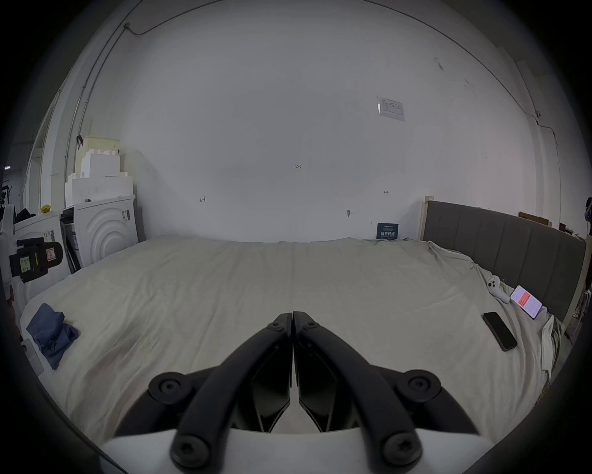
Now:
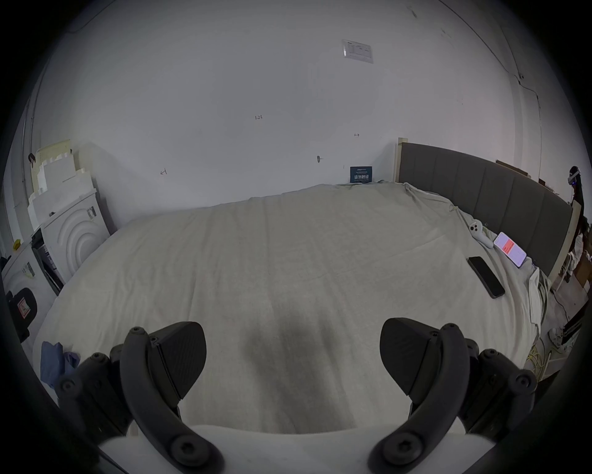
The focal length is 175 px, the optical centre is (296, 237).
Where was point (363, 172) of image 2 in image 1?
[390, 229]
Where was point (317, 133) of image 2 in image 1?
[349, 188]
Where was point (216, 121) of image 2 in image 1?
[259, 163]
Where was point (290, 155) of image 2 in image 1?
[322, 206]
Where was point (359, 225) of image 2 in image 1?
[381, 279]
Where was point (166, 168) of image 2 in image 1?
[206, 196]
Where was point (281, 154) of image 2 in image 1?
[314, 204]
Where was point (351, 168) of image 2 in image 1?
[379, 225]
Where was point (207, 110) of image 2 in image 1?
[252, 151]
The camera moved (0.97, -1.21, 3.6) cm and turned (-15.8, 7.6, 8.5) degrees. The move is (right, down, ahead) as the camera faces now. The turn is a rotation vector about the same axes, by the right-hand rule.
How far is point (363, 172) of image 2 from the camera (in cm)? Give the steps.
Same point in image 1: (390, 229)
Lens distortion: too large to triangulate
Depth by eye ≈ 110.9 cm
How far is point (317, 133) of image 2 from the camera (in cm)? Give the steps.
Same point in image 1: (349, 188)
Lens distortion: too large to triangulate
Depth by eye ≈ 93.1 cm
